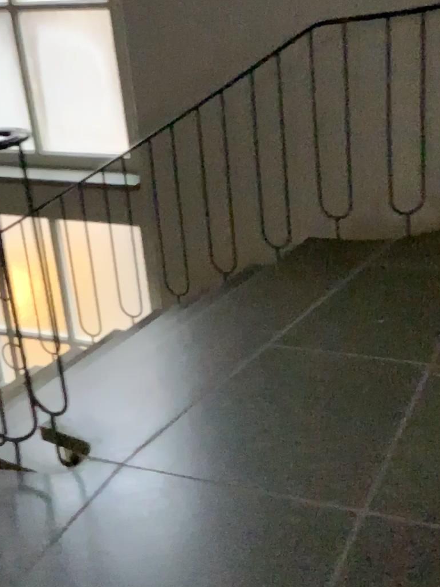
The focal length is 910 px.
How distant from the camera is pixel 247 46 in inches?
163

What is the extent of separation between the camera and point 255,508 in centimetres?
227

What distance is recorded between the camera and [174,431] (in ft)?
8.65

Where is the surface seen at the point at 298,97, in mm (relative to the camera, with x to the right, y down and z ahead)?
(360, -899, 4133)

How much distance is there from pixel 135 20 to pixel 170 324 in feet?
5.63

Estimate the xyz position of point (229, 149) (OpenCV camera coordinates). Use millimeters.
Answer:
(48, -698, 4373)

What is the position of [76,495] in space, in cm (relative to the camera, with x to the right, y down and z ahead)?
(-37, 52, 241)

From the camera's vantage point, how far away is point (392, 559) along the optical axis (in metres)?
2.05

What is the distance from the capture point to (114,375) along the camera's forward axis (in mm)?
3068

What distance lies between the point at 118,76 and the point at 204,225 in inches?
34.1

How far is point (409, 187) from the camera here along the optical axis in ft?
13.3

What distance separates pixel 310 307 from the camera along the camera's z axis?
10.7 ft

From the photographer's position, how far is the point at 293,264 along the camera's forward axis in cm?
369

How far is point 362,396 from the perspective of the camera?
106 inches
